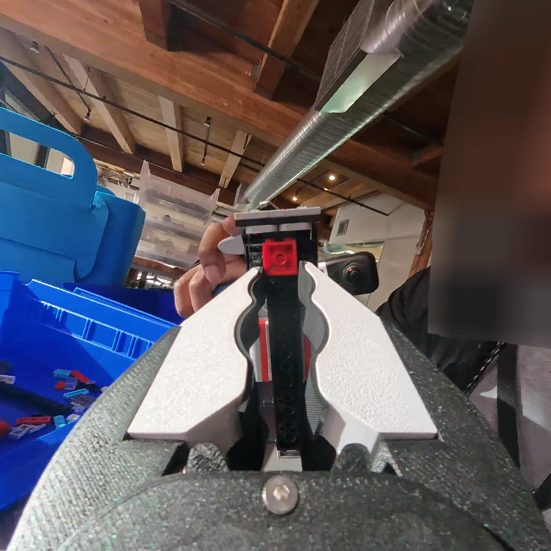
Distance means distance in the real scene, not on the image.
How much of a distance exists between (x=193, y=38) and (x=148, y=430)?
14.607ft

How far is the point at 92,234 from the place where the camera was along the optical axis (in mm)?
504

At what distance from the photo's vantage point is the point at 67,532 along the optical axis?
46 millimetres

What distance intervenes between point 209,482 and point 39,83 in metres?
7.285

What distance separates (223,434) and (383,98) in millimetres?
2575

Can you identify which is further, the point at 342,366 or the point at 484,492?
the point at 342,366

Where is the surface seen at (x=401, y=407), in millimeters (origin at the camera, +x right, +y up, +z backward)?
(30, -32, -66)

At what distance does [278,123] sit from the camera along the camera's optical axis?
3.846 metres

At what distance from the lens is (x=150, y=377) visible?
7.5 cm

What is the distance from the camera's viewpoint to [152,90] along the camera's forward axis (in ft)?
12.083

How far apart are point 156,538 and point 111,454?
22mm

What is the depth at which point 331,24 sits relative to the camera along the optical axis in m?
2.846

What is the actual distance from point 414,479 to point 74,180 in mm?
589

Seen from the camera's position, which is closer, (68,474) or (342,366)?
(68,474)

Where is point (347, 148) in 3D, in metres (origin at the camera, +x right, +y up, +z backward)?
(1.000, 1.722, -4.173)

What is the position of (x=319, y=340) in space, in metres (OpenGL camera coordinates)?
(0.016, -0.024, -0.102)

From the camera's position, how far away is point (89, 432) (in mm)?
62

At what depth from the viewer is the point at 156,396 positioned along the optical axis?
7.0 cm

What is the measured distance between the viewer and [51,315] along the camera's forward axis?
0.388 m

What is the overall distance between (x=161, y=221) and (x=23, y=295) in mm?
1363
